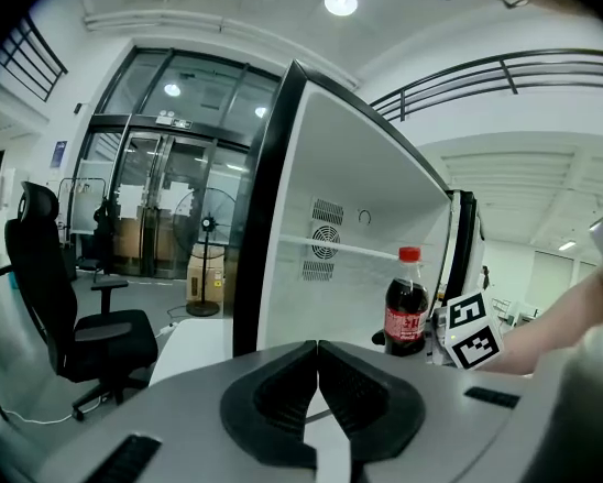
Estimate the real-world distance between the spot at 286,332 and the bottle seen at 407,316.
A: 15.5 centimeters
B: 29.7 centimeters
B
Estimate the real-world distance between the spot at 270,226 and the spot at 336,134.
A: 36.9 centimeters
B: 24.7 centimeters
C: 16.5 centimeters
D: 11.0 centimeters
C
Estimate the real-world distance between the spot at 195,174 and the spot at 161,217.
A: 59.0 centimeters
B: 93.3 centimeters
B
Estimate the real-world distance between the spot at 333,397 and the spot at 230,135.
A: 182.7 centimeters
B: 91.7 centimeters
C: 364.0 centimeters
C
